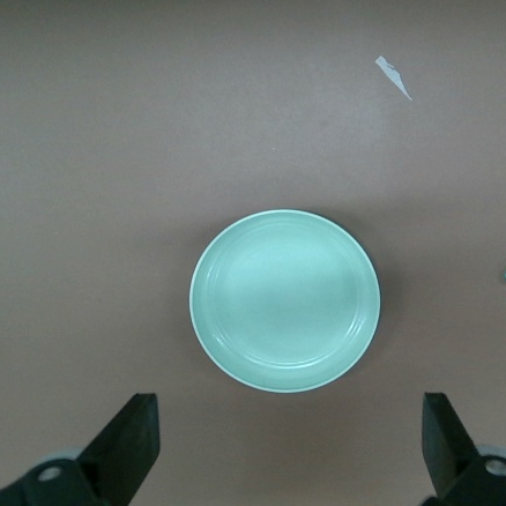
Width of the green plate greater than 0.086 m? Return a boolean. -> True
Along the viewing direction, how far away is the green plate? In m, please. -> Approximately 0.486 m
